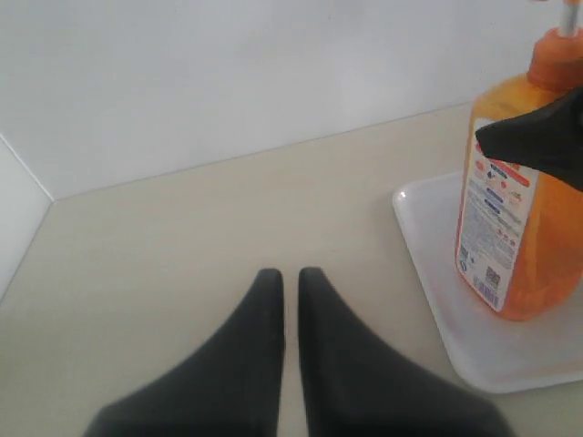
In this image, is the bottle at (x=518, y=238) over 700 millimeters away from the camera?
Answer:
no
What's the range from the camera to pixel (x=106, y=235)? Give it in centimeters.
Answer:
62.9 centimeters
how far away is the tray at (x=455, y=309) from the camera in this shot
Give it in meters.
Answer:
0.433 meters
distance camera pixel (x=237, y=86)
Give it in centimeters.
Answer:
61.3 centimeters
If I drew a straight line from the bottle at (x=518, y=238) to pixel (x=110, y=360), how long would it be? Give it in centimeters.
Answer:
40.9 centimeters
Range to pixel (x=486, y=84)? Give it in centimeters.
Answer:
64.3 centimeters
